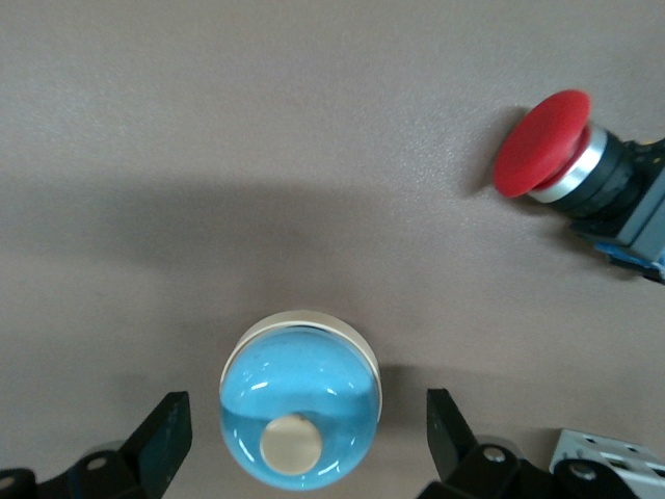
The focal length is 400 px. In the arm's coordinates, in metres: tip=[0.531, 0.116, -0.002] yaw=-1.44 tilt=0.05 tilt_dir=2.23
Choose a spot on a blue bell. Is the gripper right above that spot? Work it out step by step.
Blue bell: pixel (299, 412)
Spot straight below the gripper: (308, 397)
Offset right in the image ≈ 0.001 m
Offset up in the image ≈ 0.012 m (as if seen from straight overhead; perspective puts the point's pixel below the landing spot)
Image right, in the arm's axes = (cos(yaw), sin(yaw)) = (cos(-1.44), sin(-1.44)) = (0.130, -0.991)
Image up, in the arm's axes = (-sin(yaw), cos(yaw)) = (0.991, 0.130)
Move = offset right · image right + offset up · image up = 0.001 · (0.130, -0.991) + 0.012 · (0.991, 0.130) = (0.012, 0.001) m
Target = tip + move = (0.531, 0.116) + (0.012, 0.001) = (0.543, 0.117) m
Length of the move = √(0.012² + 0.001²) = 0.012 m
Lined up (within 0.02 m)? 0.012 < 0.02, so yes
